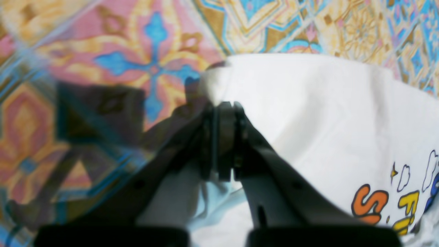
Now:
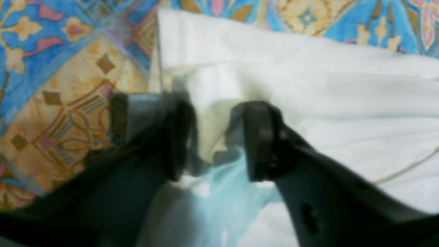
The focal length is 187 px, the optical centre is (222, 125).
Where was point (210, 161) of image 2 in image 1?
out of view
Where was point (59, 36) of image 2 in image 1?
out of view
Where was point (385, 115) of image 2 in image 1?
out of view
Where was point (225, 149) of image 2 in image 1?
out of view
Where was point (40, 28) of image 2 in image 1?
out of view
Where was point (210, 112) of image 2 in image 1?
out of view
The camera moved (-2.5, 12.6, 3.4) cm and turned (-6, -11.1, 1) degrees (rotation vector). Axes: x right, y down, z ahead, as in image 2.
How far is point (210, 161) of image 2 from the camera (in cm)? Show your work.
Match in image 1: out of view, so can't triangulate
Estimated depth ≈ 11.4 cm
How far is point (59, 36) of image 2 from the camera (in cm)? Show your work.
Match in image 1: out of view, so can't triangulate
Estimated depth ≈ 9.6 cm
